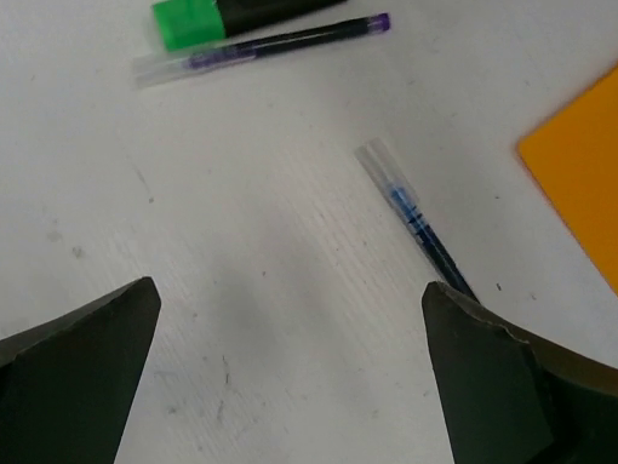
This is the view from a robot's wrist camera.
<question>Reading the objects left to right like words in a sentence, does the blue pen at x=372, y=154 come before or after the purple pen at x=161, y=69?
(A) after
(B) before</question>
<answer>(A)</answer>
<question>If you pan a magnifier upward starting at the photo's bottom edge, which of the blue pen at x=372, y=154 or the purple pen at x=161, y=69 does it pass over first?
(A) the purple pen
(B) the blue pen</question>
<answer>(B)</answer>
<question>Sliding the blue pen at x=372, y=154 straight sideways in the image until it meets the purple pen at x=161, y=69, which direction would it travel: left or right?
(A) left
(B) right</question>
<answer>(A)</answer>
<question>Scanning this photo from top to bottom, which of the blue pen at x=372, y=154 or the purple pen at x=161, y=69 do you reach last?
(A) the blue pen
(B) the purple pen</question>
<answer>(A)</answer>
